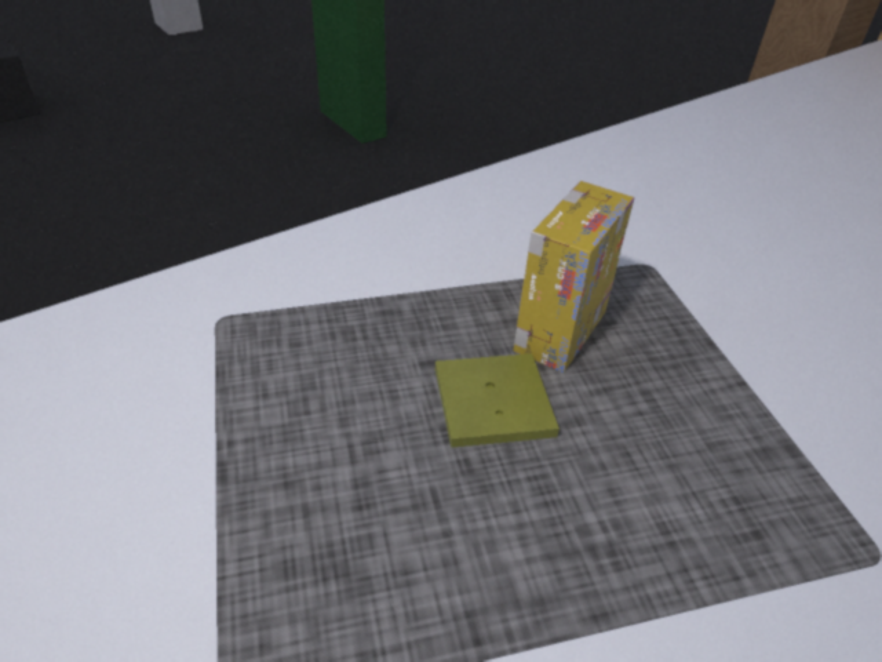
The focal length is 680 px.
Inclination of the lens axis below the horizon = 42 degrees
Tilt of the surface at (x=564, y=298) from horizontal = 90 degrees
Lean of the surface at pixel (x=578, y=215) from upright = 90 degrees
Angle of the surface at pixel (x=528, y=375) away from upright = 90 degrees
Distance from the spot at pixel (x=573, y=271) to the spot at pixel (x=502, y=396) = 5.0 in
